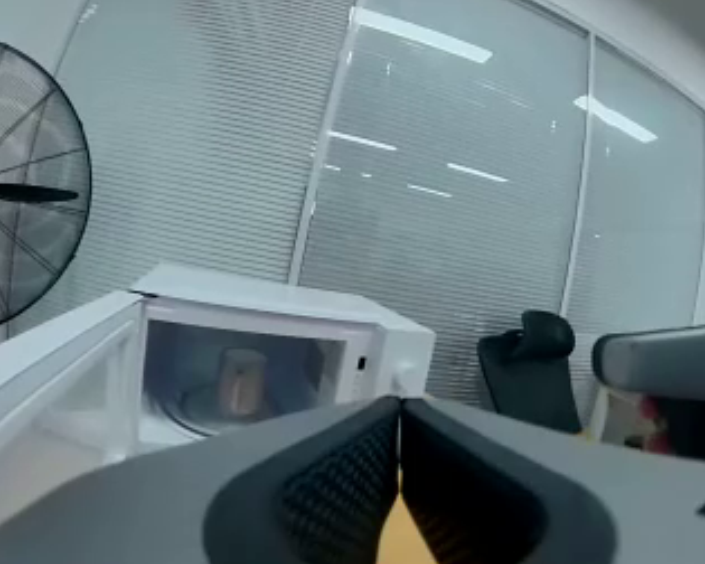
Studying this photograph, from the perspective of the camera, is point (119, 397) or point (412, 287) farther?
point (412, 287)

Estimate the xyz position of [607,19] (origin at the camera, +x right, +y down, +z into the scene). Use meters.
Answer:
(1.311, -1.354, 1.141)

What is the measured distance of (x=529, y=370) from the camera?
43.33 inches

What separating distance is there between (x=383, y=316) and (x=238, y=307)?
0.826 ft

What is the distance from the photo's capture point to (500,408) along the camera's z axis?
988mm

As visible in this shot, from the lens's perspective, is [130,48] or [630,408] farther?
[630,408]

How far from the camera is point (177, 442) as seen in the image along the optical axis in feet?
1.448

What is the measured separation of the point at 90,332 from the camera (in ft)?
0.826

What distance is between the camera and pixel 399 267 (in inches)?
45.68

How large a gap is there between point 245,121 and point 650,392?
1.207 meters

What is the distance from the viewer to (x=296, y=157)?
108.1 cm

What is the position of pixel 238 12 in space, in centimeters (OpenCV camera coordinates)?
(-44.5, -96.1, 98.5)

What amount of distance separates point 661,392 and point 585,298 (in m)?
1.465

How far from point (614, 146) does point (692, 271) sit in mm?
955

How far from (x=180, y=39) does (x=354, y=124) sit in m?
0.719

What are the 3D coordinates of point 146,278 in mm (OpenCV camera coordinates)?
(-302, 1, 467)

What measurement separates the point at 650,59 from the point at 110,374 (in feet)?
8.088

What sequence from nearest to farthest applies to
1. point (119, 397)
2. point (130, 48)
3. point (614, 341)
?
point (614, 341), point (119, 397), point (130, 48)

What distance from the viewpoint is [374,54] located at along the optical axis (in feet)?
3.481

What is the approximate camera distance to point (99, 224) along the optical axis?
3.353ft

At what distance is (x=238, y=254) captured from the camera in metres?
1.096

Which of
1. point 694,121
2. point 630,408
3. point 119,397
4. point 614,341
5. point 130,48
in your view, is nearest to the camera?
point 614,341

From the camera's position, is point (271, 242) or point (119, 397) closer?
point (119, 397)
